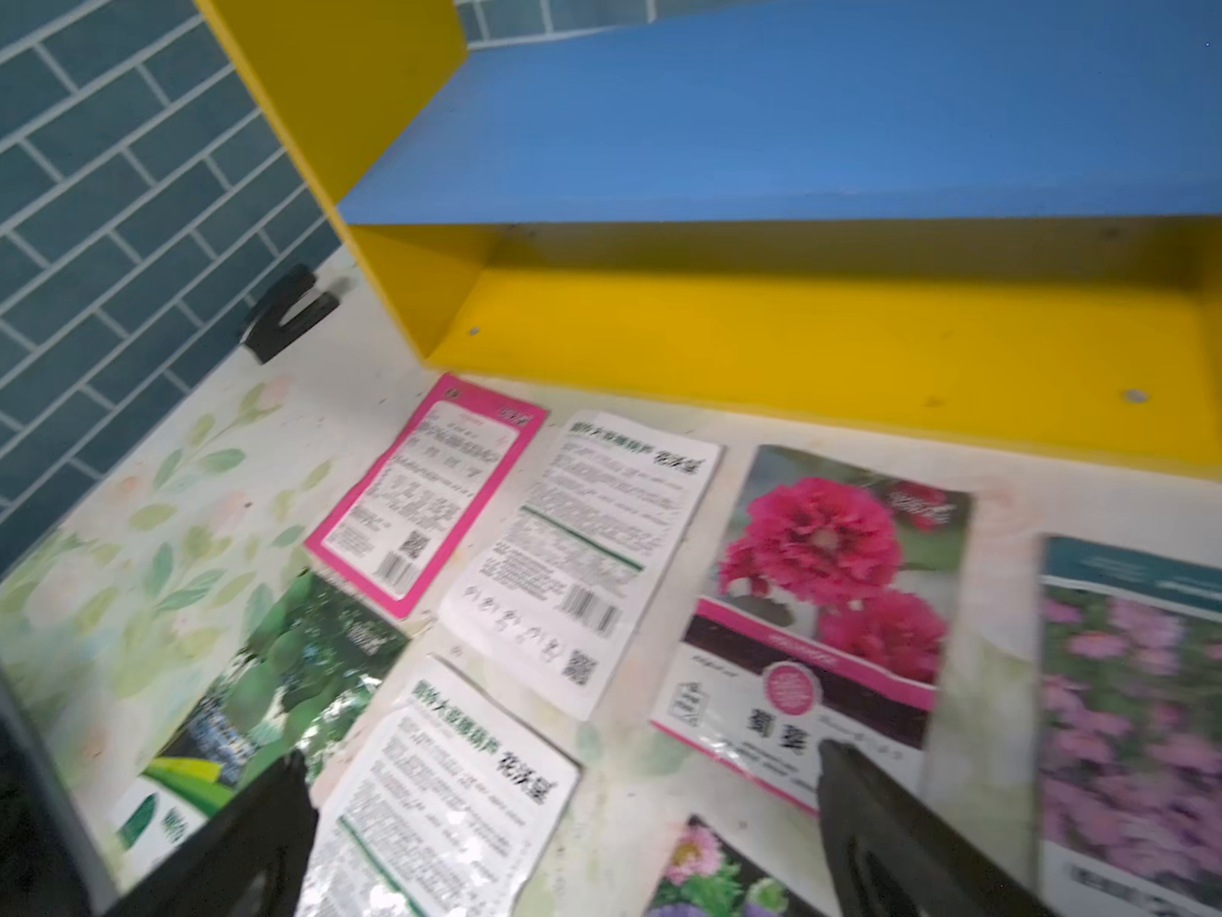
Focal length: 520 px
**The blue board near (790, 109) or the pink-edged packet near (387, 539): which one is farther away from the camera?**
The pink-edged packet.

**Measure how far the blue board near (790, 109) and the pink-edged packet near (387, 539) are from each other.**
About 34 cm.

**Check the length of the pink-edged packet near (387, 539).**
About 17 cm.

